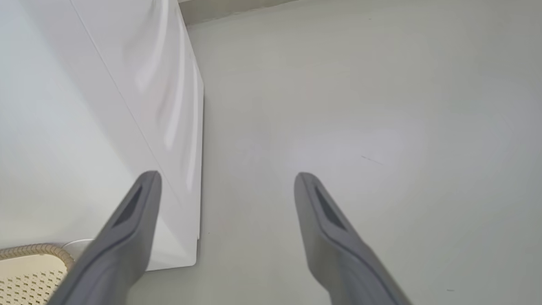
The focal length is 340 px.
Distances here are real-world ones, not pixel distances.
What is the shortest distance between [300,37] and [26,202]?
0.745 m

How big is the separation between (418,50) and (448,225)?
43.3 cm

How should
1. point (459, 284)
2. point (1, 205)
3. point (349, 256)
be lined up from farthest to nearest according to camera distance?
point (459, 284)
point (1, 205)
point (349, 256)

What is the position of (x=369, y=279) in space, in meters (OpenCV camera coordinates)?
(0.021, 0.027, 0.076)

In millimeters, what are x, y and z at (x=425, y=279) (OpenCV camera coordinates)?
(191, 161, 454)

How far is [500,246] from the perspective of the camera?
1.565 feet

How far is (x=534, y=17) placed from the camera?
0.811 m

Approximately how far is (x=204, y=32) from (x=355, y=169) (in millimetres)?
646

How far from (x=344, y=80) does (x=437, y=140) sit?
8.91 inches

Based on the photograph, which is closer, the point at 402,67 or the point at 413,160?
the point at 413,160

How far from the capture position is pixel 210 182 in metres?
0.594

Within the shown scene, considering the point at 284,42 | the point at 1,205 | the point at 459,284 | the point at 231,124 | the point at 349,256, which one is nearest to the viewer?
the point at 349,256

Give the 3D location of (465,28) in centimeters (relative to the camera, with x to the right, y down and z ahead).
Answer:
(42.7, -27.5, 81.6)

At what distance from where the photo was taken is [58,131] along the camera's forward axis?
0.837 feet

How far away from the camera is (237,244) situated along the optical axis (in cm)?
50.9

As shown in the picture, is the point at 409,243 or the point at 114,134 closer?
the point at 114,134

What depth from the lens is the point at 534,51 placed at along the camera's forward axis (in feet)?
2.405

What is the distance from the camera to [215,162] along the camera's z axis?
0.626 metres

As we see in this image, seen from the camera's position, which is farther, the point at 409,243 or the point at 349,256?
the point at 409,243

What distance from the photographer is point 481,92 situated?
2.204ft

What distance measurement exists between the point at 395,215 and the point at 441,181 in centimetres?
9.6

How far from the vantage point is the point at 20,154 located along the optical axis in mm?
268

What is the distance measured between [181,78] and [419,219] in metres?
0.426
